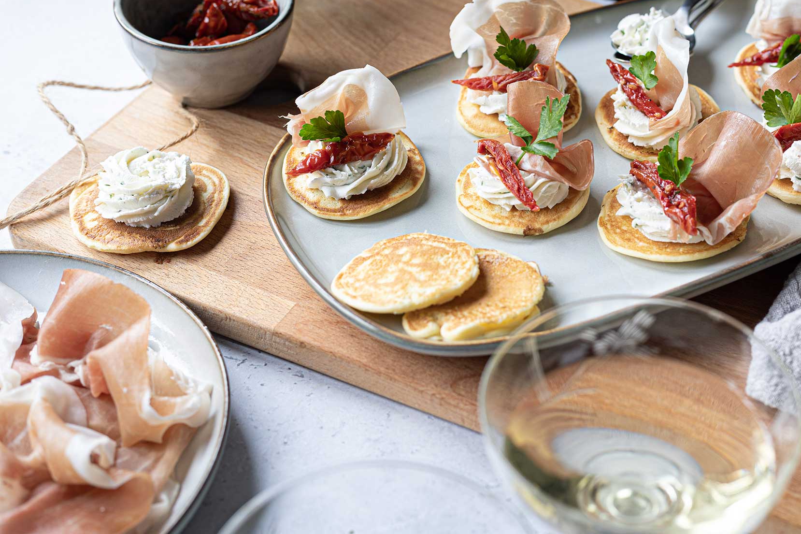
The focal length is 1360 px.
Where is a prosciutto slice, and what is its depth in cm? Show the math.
Pixel: (728, 170)
Opposite edges: (712, 244), (741, 113)
Size in pixels = sqrt((741 - 712)^2 + (244 - 113)^2) = 134 px
Actual size: about 6.4 cm
Depth = focal length * actual size / size in pixels = 1360 * 6.4 / 134 = 65.0 cm
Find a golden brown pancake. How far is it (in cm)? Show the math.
Pixel: (159, 234)
Opposite edges: (74, 230), (228, 201)
Size in pixels = sqrt((228 - 74)^2 + (230 - 201)^2) = 157 px
Actual size: about 7.8 cm
Depth = focal length * actual size / size in pixels = 1360 * 7.8 / 157 = 67.6 cm
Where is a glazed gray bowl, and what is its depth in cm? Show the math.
Pixel: (178, 1)
Opposite edges: (113, 5), (283, 43)
Size in pixels = sqrt((283 - 113)^2 + (43 - 5)^2) = 174 px
Actual size: about 9.6 cm
Depth = focal length * actual size / size in pixels = 1360 * 9.6 / 174 = 75.0 cm
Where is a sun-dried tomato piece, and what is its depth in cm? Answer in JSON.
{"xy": [778, 49], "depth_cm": 75.1}
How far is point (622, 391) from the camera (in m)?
0.56
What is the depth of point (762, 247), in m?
0.65
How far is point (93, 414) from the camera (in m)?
0.58
